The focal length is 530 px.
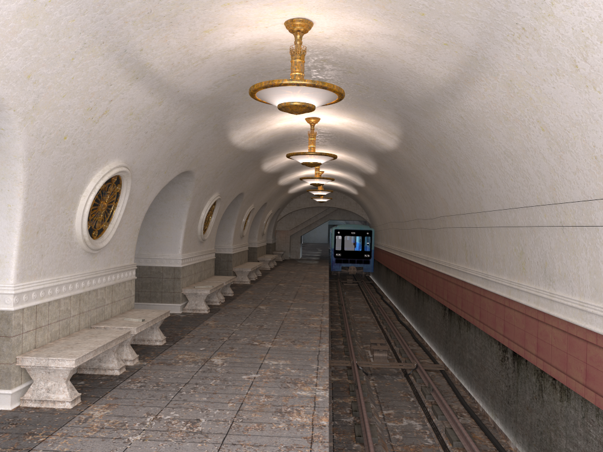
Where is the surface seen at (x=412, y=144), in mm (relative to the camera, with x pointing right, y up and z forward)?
(1969, 1454, 9527)

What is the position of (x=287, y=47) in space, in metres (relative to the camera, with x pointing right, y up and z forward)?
(-0.16, 2.12, 6.34)

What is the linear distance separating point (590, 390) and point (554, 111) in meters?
2.64

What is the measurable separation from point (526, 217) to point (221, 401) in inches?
162

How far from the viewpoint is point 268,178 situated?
1737 cm

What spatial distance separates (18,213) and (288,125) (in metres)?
6.57

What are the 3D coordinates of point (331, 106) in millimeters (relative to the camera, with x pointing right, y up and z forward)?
(531, 2086, 9325)

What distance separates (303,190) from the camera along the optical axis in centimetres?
2744

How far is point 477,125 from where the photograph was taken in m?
6.34

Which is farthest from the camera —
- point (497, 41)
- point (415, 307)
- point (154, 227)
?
point (415, 307)

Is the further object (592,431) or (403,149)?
(403,149)

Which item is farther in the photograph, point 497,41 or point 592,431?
point 592,431

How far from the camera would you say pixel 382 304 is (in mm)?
20858

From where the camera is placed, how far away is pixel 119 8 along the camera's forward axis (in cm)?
435

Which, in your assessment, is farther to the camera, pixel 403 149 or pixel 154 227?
pixel 154 227

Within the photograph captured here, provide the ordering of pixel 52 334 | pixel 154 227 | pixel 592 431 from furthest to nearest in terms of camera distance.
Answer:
pixel 154 227
pixel 52 334
pixel 592 431

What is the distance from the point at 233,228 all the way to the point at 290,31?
39.3 feet

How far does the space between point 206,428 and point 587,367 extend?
12.0 ft

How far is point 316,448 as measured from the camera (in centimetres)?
451

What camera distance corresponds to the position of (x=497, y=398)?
804 cm

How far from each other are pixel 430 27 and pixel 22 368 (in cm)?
523

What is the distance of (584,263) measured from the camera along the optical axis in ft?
16.8

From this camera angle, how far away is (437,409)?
27.6 ft
